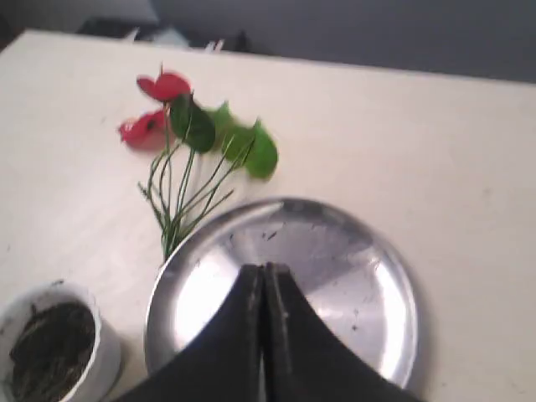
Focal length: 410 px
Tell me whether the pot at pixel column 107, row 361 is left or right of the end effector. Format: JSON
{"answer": "left"}
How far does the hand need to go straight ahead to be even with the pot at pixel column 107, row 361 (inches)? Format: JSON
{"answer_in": 7.6}
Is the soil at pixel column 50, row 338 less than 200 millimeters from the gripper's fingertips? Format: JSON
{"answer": false}
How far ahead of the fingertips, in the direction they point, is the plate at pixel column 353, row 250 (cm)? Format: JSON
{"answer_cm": 27.3}
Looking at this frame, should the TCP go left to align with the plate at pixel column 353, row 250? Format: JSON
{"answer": false}
